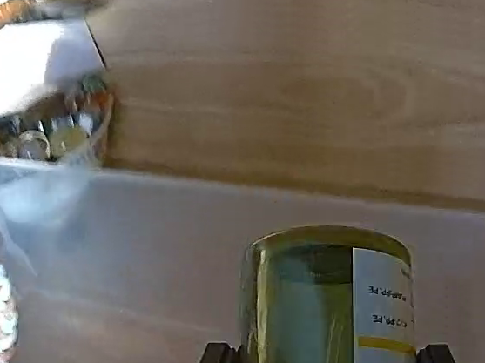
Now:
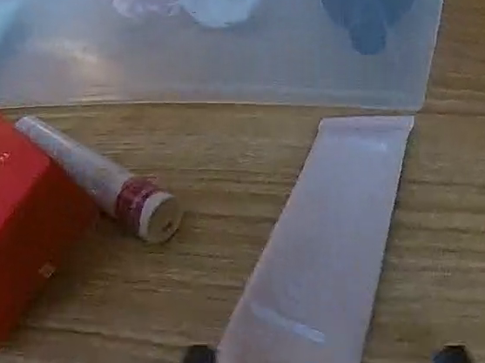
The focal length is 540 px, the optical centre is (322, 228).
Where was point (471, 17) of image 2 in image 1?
out of view
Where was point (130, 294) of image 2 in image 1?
out of view
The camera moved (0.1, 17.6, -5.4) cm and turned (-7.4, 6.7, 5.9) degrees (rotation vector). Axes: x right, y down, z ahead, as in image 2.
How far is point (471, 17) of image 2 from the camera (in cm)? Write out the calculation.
Same point in image 1: out of view, so can't triangulate
Depth ≈ 25.0 cm
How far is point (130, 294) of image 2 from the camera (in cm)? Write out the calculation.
Same point in image 1: out of view, so can't triangulate
Depth ≈ 14.4 cm
